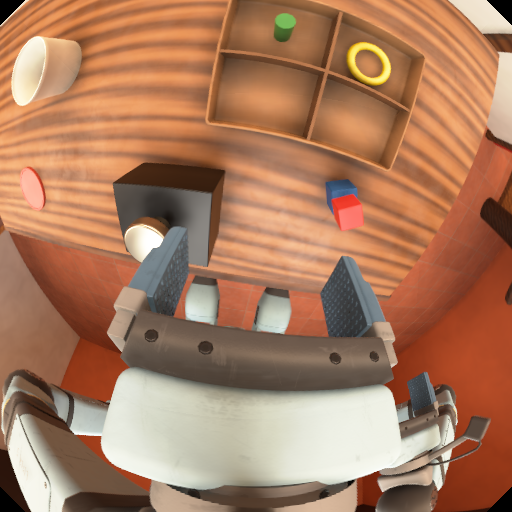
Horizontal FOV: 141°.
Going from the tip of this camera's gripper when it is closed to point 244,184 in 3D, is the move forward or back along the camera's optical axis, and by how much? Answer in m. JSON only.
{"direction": "forward", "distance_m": 0.177}

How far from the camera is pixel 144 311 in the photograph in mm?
62

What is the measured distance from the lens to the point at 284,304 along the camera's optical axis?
0.851 m

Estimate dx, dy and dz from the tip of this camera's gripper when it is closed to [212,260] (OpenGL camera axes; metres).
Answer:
(-0.092, -0.003, -0.283)

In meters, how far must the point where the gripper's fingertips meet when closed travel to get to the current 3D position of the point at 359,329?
0.070

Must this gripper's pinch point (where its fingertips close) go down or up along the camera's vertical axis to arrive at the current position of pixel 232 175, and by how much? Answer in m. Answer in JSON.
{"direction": "up", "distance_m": 0.128}

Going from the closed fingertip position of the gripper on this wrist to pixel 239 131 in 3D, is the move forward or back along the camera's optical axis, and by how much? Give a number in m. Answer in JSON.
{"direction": "forward", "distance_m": 0.123}

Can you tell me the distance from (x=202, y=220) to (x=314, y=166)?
0.595ft

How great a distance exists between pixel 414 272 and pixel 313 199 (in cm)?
190.8

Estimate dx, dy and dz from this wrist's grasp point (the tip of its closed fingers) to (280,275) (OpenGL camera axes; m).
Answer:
(0.048, -0.035, -0.303)

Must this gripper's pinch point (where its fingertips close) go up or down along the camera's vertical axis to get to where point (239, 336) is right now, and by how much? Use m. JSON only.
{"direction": "down", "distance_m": 0.020}

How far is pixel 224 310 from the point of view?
1999mm

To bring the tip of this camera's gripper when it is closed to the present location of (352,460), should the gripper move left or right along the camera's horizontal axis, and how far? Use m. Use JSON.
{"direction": "right", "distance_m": 0.023}

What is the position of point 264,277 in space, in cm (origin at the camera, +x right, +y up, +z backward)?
(1.8, -4.6, -43.9)

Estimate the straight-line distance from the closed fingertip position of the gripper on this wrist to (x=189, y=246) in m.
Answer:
0.175

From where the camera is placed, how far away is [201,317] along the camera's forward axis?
814 millimetres

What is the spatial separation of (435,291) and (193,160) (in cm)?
270.0

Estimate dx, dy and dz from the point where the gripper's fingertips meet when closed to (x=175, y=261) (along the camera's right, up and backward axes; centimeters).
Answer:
(-4.5, 0.3, 3.1)

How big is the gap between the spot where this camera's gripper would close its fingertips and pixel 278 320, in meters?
0.755

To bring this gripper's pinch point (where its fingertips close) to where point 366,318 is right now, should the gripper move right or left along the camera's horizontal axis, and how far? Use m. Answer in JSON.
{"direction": "right", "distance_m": 0.049}
